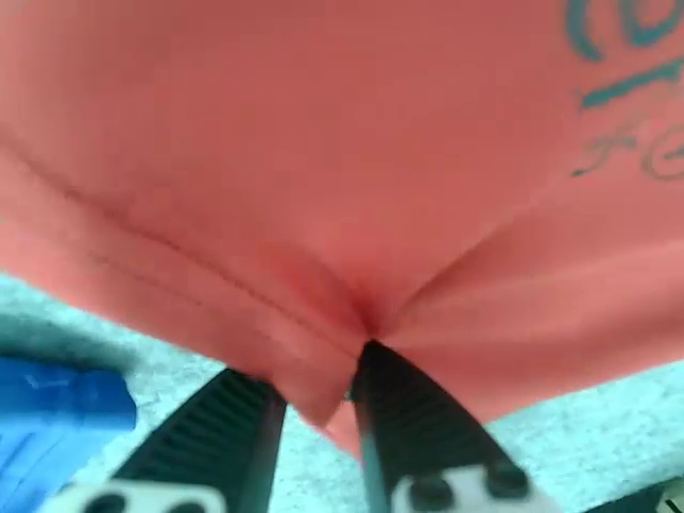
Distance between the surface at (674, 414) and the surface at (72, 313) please My estimate is 19.9 cm.
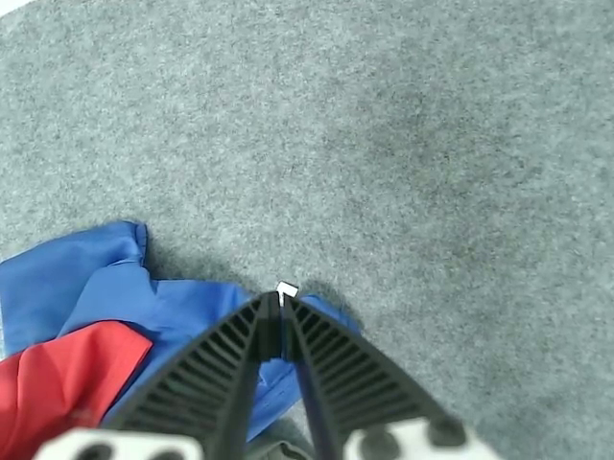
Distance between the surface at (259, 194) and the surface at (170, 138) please My estimate is 7.8 cm.
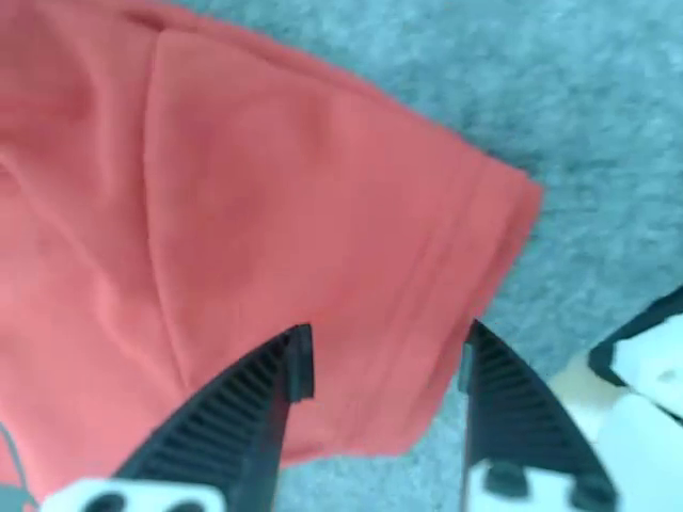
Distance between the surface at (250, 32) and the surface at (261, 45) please My estimate is 0.4 cm.
